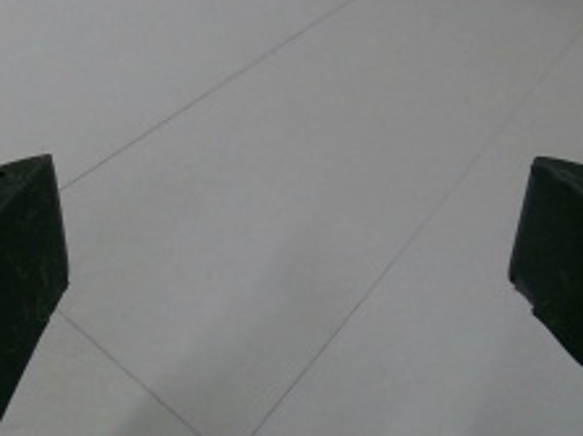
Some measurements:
Prompt: Quick one: depth of the spot at (419, 223)? Use m. Round it.
Response: 0.19

Prompt: How much more distant than the spot at (529, 398) is the spot at (171, 97)? Use m. Round it.
Response: 0.05

Prompt: closest to cam between the spot at (422, 215) and the spot at (529, 95)?
Response: spot at (422, 215)

